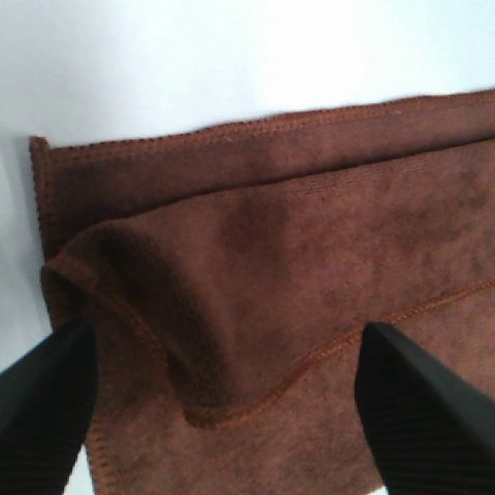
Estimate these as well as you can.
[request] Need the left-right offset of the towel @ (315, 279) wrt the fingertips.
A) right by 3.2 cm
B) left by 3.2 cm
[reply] A
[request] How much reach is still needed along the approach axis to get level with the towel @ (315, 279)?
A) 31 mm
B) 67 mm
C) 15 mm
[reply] B
